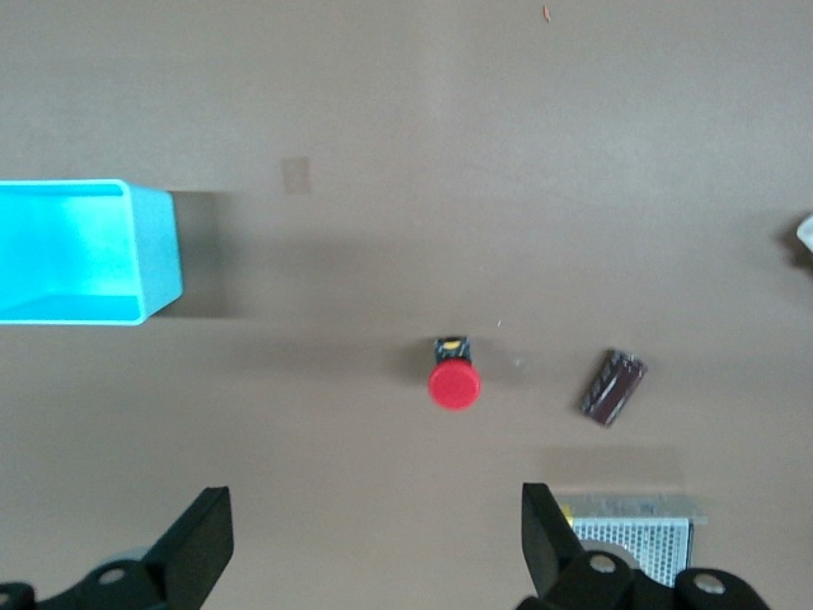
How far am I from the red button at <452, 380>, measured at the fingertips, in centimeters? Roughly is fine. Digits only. 20
